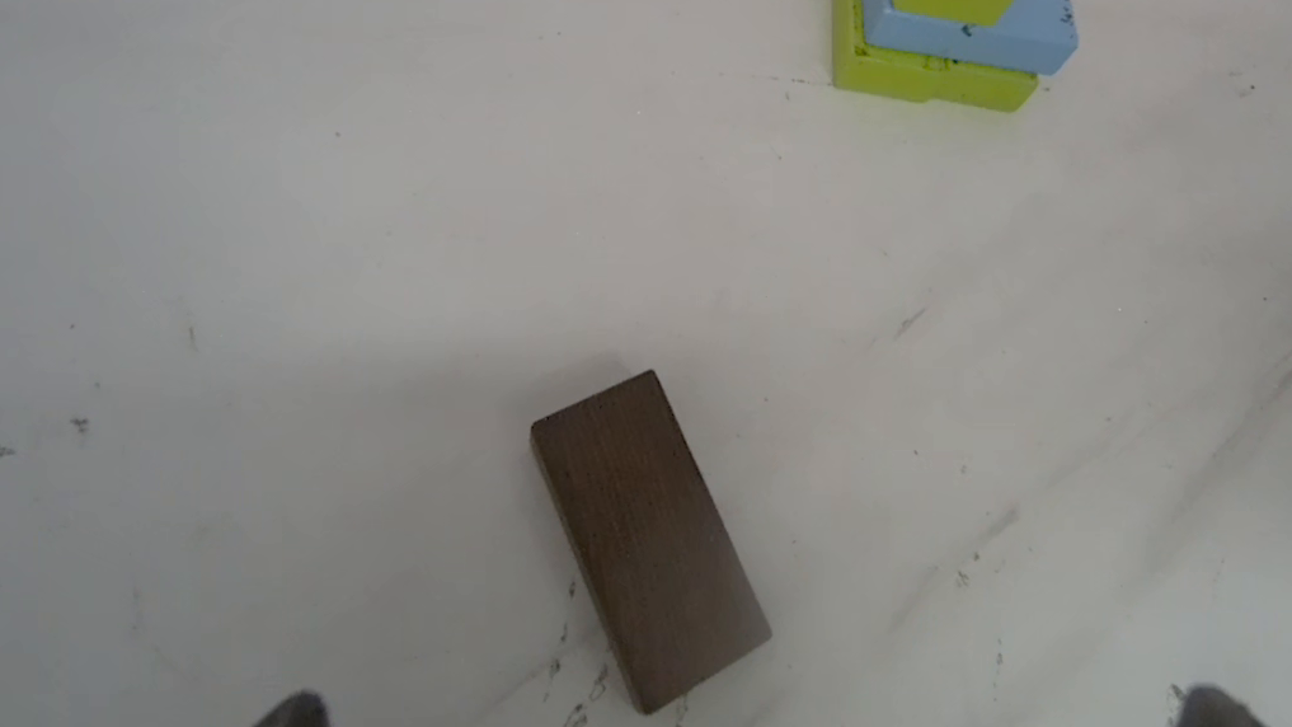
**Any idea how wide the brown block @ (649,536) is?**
Somewhere near 3.0 cm.

